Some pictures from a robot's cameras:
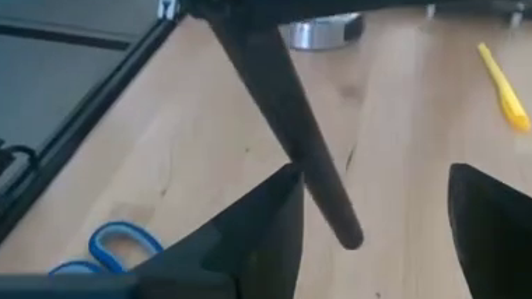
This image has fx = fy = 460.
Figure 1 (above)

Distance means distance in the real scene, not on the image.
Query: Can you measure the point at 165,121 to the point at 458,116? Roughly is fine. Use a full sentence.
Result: In the real scene, the point at 165,121 and the point at 458,116 are separated by 11 in, point to point.
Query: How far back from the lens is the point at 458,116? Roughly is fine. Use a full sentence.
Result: From the lens, the point at 458,116 is about 16 in away.
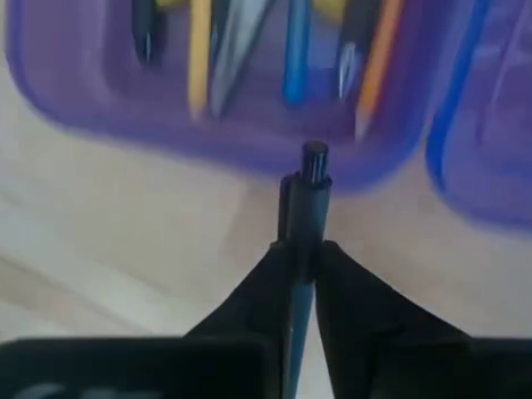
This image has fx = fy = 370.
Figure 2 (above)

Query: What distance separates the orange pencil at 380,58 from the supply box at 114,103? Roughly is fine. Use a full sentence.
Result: Taking depth into account, the orange pencil at 380,58 and the supply box at 114,103 are 4 in apart.
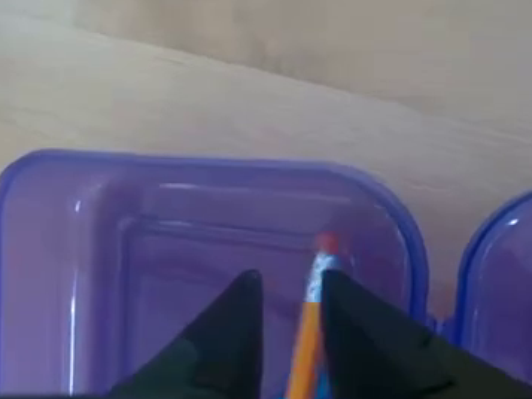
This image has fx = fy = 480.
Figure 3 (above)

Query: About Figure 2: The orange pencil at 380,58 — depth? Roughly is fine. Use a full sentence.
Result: The orange pencil at 380,58 appears at a camera distance of 5 in.
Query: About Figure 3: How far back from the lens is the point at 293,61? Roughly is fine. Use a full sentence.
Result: The point at 293,61 has a depth from the camera of 6 in.
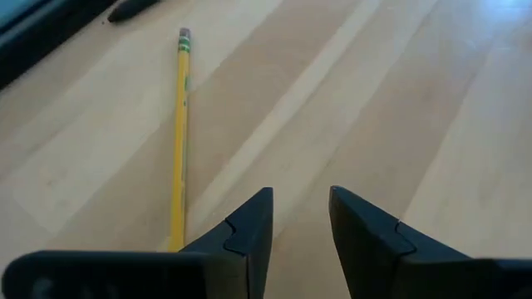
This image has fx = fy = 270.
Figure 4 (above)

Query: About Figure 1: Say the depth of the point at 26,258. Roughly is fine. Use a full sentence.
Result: The z-distance from the camera to the point at 26,258 is 13 in.
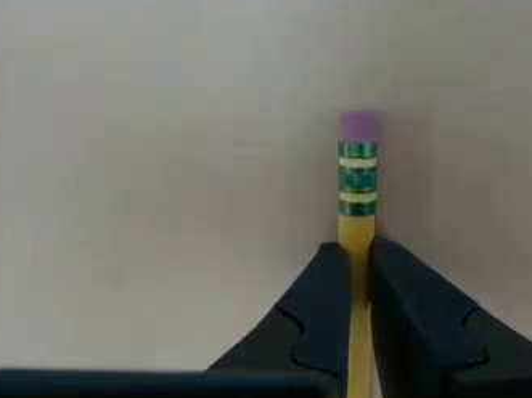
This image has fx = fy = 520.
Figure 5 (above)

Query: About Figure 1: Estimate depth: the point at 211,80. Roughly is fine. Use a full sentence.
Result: The depth at the point at 211,80 is 18 in.
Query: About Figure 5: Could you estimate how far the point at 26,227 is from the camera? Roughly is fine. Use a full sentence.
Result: The distance from the camera to the point at 26,227 is 4 in.
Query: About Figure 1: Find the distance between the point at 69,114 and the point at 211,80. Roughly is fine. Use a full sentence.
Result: The 3D distance between the point at 69,114 and the point at 211,80 comes to 5 in.
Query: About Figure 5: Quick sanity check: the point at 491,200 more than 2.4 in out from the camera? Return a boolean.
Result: True
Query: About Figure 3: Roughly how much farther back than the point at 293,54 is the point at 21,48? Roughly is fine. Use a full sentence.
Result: Relative to the camera, the point at 21,48 is deeper than the point at 293,54 by 2 in.
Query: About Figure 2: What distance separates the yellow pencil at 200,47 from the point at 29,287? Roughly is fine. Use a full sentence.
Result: A string stretched from the yellow pencil at 200,47 to the point at 29,287 would measure 6 in.
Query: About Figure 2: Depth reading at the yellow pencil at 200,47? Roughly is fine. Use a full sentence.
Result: Judging by eye, the yellow pencil at 200,47 is 5 in from the camera.
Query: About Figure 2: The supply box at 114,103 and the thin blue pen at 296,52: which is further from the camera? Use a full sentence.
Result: Of the supply box at 114,103 and the thin blue pen at 296,52, the camera is farther from the supply box.
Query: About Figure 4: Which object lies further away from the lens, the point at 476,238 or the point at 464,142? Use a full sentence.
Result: Given the point at 476,238 and the point at 464,142, the farther one from the lens is the point at 464,142.
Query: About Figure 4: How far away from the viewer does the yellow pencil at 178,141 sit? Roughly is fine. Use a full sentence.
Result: Relative to the camera, the yellow pencil at 178,141 sits at a depth of 6 in.
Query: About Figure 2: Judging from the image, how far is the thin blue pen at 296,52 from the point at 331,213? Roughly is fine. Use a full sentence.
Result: The estimated distance from the point at 331,213 to the thin blue pen at 296,52 is 3 in.
